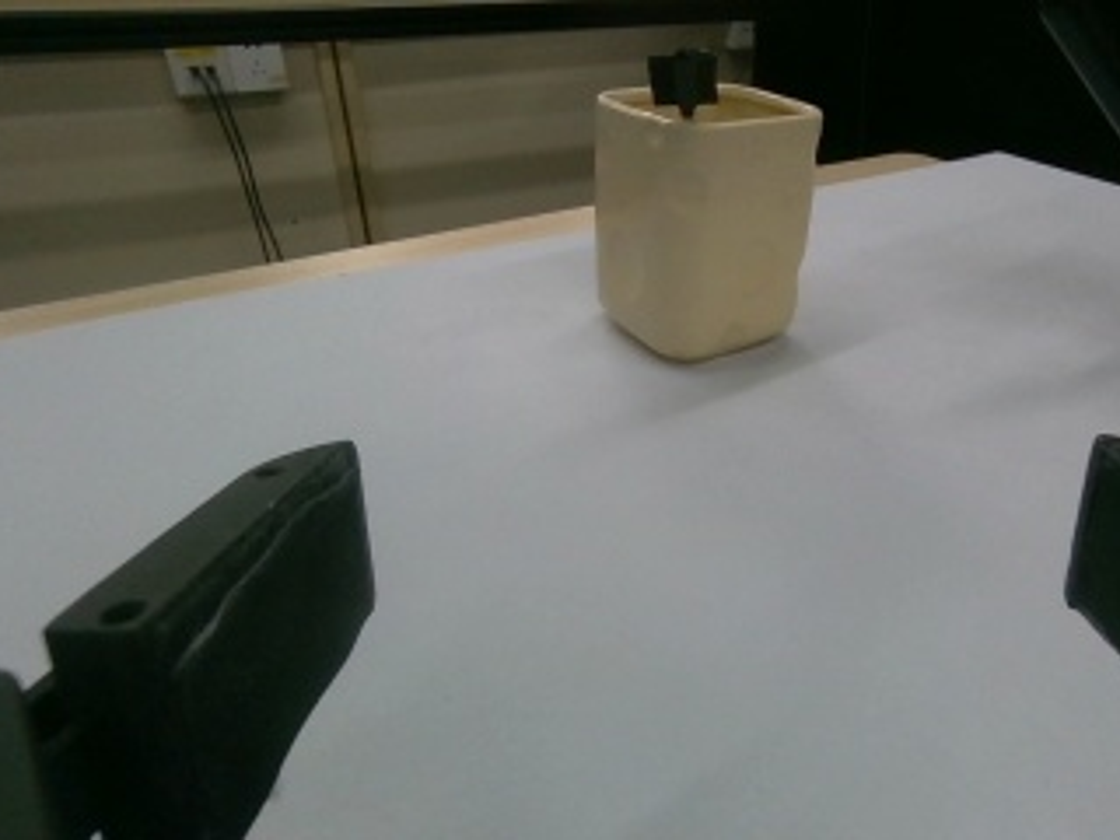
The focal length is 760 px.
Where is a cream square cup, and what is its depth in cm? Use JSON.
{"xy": [708, 176], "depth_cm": 30.3}
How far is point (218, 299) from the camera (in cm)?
40.3
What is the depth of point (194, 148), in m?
1.236
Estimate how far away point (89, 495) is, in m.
0.268
